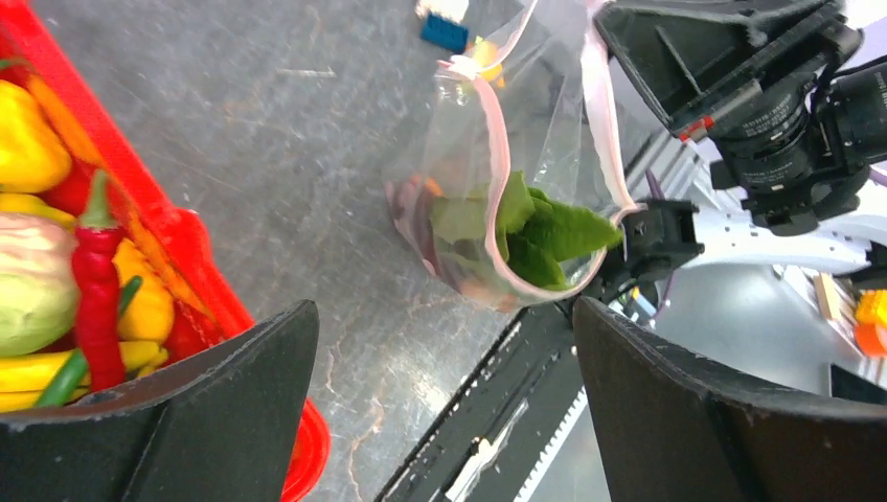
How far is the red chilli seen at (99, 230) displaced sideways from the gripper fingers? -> left 20.9 centimeters
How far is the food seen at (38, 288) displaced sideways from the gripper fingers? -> left 27.1 centimeters
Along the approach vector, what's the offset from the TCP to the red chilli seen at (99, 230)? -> about 10.2 centimeters
